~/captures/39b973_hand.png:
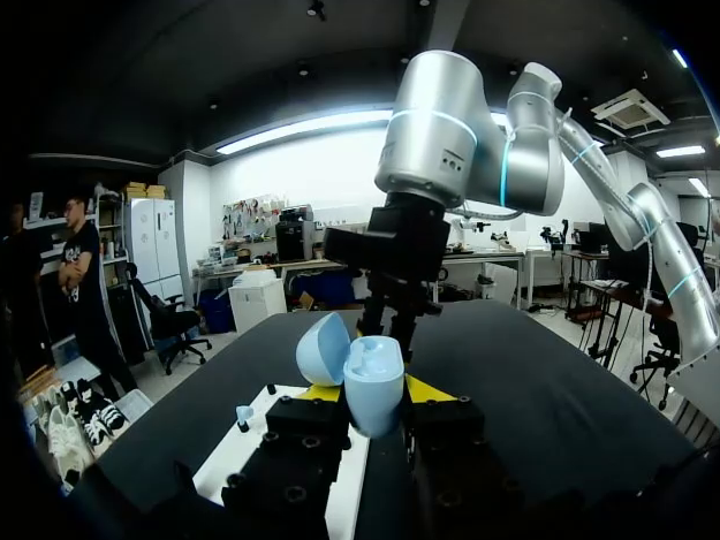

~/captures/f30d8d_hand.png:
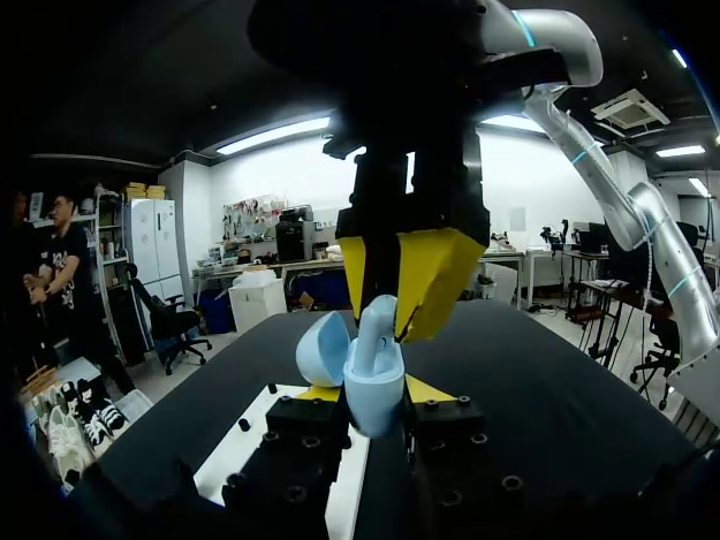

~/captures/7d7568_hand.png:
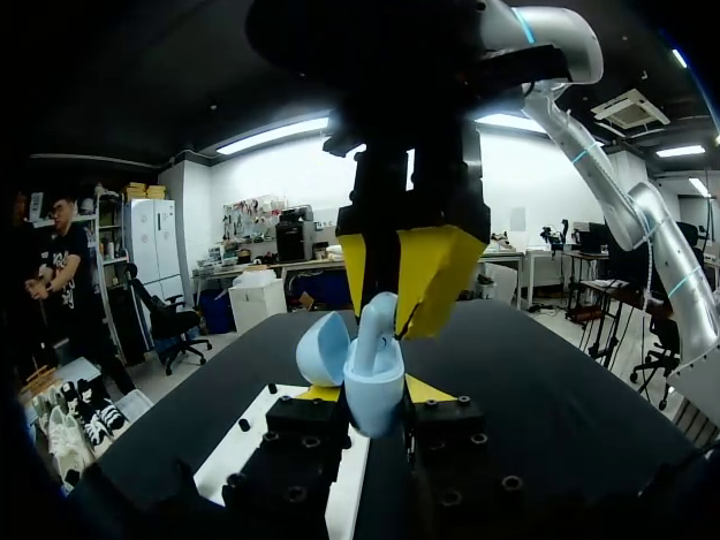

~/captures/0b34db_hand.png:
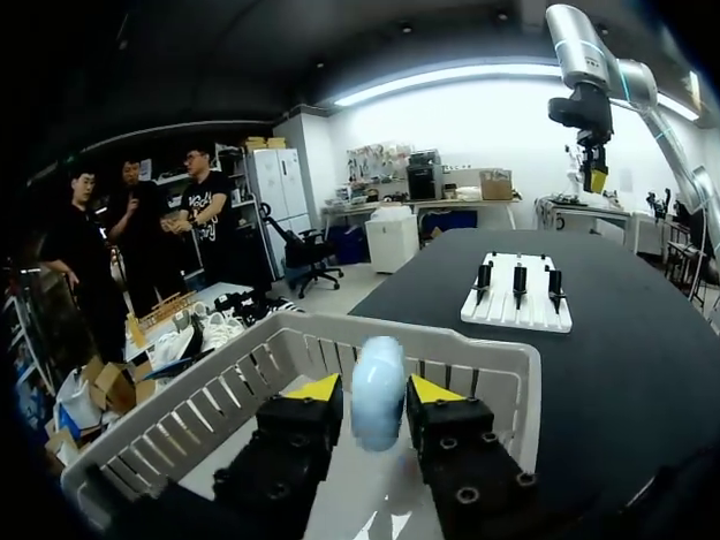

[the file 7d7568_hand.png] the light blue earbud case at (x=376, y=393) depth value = 0.09 m
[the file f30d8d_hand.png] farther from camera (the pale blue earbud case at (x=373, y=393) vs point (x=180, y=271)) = point (x=180, y=271)
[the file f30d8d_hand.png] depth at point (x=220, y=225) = 3.39 m
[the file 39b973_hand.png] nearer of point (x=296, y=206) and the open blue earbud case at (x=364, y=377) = the open blue earbud case at (x=364, y=377)
